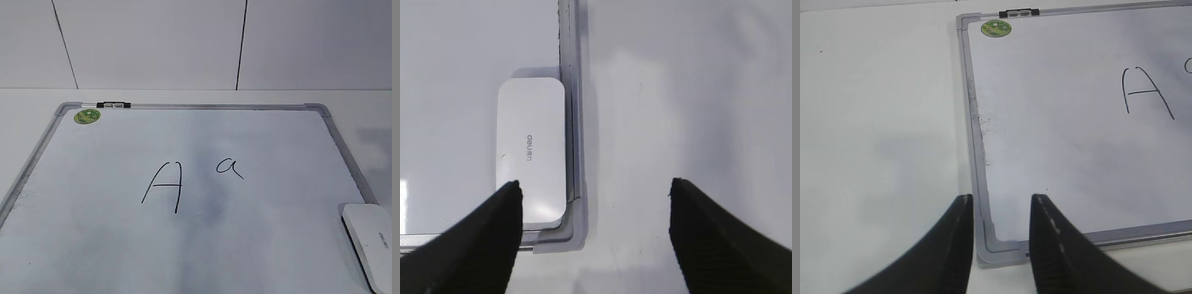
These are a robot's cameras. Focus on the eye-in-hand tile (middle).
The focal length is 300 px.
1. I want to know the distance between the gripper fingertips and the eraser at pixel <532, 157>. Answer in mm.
about 155 millimetres
